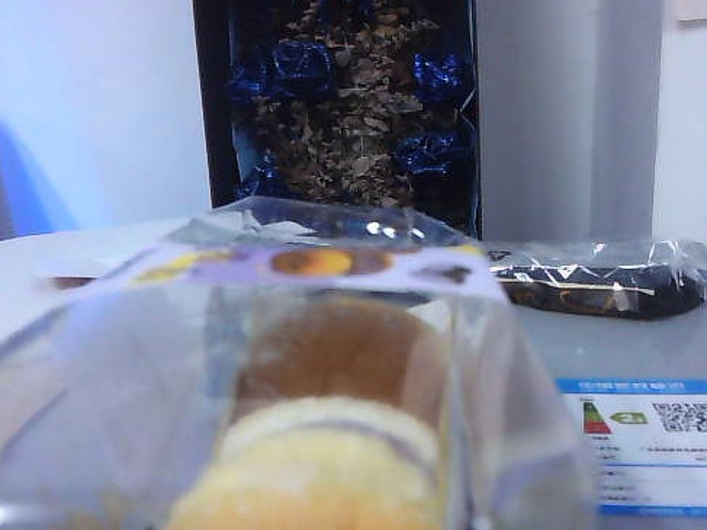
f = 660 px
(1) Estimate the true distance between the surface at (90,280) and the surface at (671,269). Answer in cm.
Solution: About 26.5 cm.
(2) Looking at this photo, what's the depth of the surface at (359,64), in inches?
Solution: About 20.8 in.
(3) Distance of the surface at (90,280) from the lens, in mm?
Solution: About 332 mm.
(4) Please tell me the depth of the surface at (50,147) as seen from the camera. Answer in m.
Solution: About 0.686 m.
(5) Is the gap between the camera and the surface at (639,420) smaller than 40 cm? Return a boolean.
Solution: True
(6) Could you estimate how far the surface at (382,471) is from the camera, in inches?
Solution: About 2.4 in.
